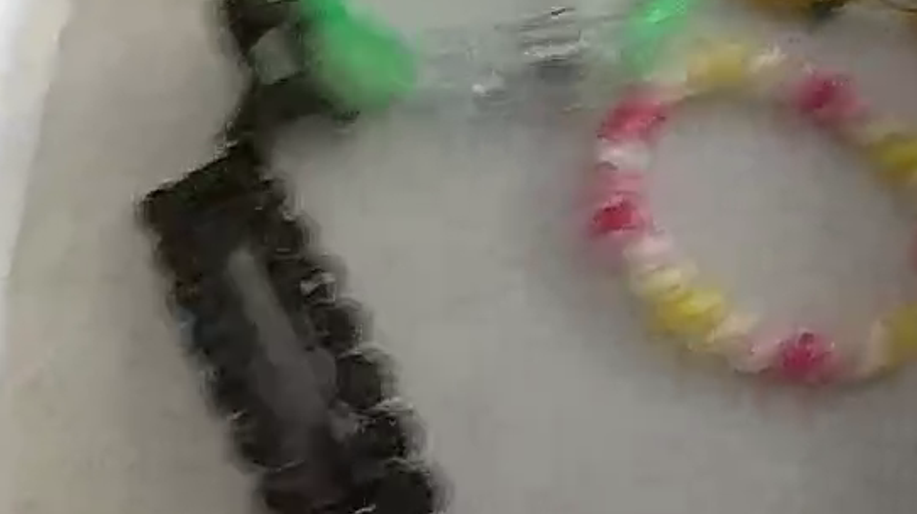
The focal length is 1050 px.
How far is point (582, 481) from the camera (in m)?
0.172
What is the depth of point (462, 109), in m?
0.194
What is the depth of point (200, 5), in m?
0.209
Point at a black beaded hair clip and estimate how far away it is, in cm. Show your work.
Location: (280, 344)
Edges: (210, 395), (364, 317)
Span in the image = √((364 - 210)² + (395 - 317)²) = 173 px
Real span ≈ 2.9 cm
Depth = focal length × real span / span in the image = 1050 × 2.9 / 173 = 17.6 cm
